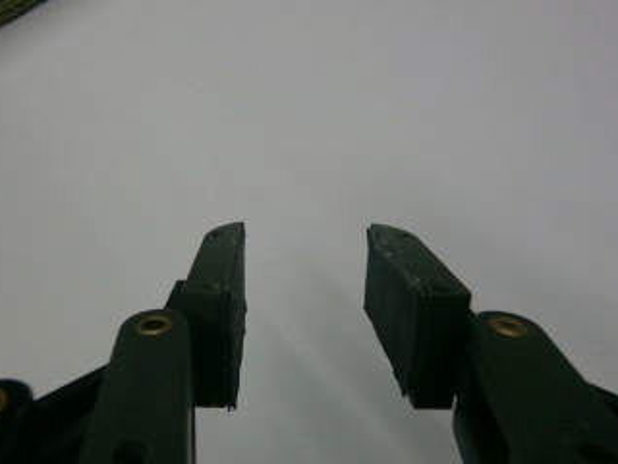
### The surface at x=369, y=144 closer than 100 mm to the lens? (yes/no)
no

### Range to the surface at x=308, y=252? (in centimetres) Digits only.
18.0

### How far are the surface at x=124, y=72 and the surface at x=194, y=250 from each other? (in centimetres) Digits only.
16.9

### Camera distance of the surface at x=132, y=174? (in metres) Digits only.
0.225

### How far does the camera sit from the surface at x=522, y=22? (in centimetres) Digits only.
23.8

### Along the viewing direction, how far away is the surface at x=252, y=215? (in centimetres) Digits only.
19.6

